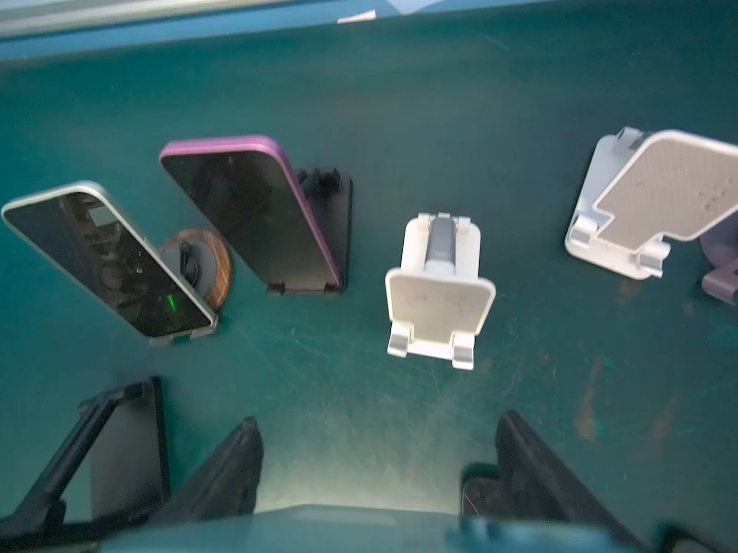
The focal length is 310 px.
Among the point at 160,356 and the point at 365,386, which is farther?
the point at 160,356

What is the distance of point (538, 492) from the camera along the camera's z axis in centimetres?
7.4

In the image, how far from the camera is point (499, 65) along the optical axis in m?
0.315

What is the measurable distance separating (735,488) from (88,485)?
520 mm

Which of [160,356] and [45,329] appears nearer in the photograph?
[160,356]

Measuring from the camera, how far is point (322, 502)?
258 mm

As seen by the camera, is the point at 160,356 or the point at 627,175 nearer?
the point at 627,175

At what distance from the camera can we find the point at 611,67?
29.5 centimetres

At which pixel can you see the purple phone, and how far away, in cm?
(257, 215), 19.5 cm

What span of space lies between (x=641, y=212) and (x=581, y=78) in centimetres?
16.3

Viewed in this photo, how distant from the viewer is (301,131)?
34.0 cm

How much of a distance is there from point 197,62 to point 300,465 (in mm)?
452

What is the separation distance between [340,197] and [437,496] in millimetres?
254

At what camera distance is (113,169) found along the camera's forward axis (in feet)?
1.229

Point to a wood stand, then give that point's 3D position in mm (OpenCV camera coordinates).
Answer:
(221, 275), at (-146, -2, 308)

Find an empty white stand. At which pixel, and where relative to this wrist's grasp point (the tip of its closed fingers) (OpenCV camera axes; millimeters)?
(438, 291), offset (43, -39, 94)

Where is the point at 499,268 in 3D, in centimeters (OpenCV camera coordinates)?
(11.4, -0.7, 27.3)

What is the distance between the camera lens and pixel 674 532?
0.218 meters

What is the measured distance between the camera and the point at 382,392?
0.268 metres

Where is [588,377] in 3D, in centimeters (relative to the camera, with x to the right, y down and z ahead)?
(17.2, 7.3, 24.5)
